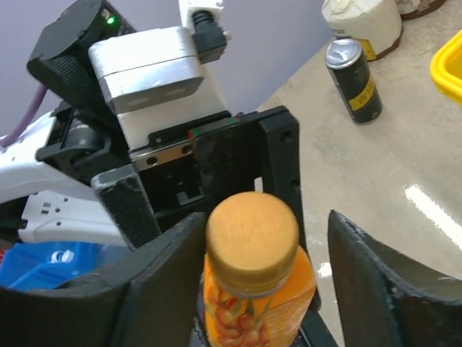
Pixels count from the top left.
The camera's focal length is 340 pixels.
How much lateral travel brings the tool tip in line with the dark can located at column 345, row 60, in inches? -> 4.3 in right
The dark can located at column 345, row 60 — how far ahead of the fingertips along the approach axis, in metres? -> Approx. 0.350 m
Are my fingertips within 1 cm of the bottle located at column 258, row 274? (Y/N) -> N
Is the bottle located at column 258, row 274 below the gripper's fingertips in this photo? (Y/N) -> Y
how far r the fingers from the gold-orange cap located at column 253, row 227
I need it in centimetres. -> Approx. 0.8 cm
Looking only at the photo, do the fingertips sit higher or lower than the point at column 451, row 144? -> Lower
